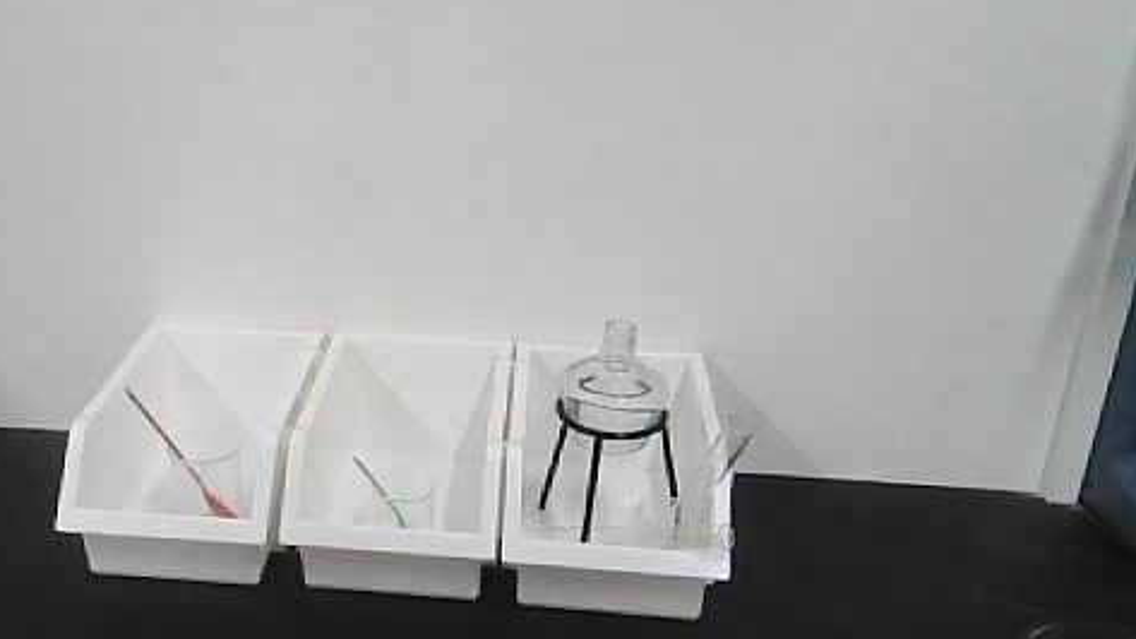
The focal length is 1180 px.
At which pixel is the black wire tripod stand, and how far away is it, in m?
(661, 419), 0.976 m
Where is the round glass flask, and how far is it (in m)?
(613, 407), 0.881 m
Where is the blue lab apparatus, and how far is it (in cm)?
(1132, 481), 92.4 cm
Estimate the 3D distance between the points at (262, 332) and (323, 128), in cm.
18.6
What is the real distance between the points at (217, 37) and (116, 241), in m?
0.196
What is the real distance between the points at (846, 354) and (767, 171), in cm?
17.2
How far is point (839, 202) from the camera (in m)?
0.922
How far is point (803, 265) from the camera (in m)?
0.945
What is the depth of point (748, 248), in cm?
94.4
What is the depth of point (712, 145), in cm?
91.4
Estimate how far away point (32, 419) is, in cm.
109.1
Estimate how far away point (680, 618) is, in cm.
83.5
